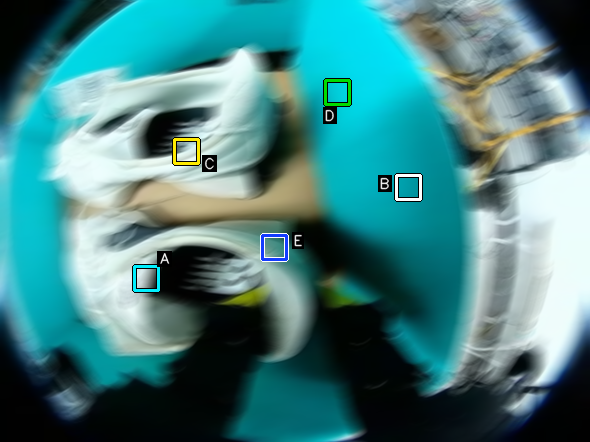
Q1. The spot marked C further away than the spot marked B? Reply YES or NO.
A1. YES.

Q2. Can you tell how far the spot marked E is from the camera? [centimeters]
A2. Approx. 9.5 centimetres.

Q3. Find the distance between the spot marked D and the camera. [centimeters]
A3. Approx. 10.9 centimetres.

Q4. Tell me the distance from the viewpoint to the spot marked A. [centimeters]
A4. Approx. 8.0 centimetres.

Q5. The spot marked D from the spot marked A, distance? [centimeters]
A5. Approx. 16.4 centimetres.

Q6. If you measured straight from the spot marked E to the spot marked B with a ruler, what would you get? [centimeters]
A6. Approx. 6.9 centimetres.

